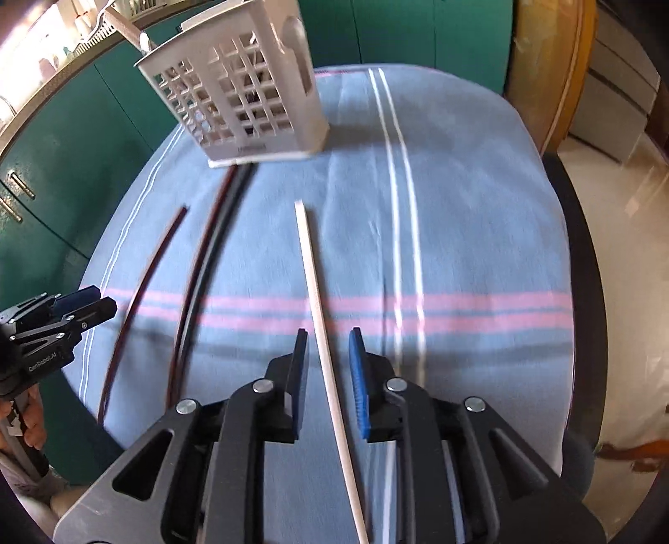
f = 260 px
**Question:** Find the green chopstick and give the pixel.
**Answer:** Not visible.

**Question:** Point to a white chopstick.
**Answer:** (324,334)

**Question:** How far does the camera sit from point (265,71)? Say it as you would aloud.
**Answer:** Fifteen centimetres.

